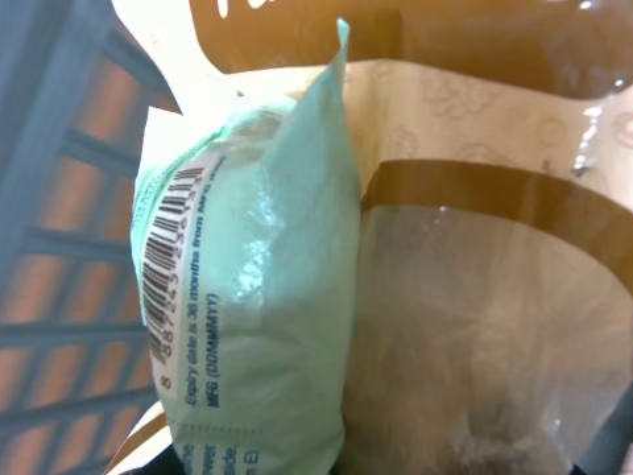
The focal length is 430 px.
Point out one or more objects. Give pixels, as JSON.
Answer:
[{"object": "clear window", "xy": [503, 317]}, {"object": "pale green packet", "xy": [252, 276]}]

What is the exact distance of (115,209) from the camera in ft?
0.56

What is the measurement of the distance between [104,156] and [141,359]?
0.10 metres

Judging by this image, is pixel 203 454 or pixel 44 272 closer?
pixel 203 454

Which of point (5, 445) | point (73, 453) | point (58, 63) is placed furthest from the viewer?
point (73, 453)

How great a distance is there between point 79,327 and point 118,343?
0.87 inches

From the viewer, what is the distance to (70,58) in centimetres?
14.2

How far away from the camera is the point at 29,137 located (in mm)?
140

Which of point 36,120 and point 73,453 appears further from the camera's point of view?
point 73,453

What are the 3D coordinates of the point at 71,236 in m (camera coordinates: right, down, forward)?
(-0.087, 0.000, 0.162)

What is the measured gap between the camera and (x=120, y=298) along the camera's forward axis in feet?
0.62

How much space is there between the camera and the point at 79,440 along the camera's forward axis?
198 millimetres

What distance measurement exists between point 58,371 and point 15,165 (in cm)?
8.4

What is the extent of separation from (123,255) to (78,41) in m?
0.08

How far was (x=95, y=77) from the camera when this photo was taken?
150 mm

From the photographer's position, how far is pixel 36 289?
6.23 inches

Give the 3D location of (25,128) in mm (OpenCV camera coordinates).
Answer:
(-88, -33, 138)

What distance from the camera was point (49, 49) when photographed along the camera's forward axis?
0.14m
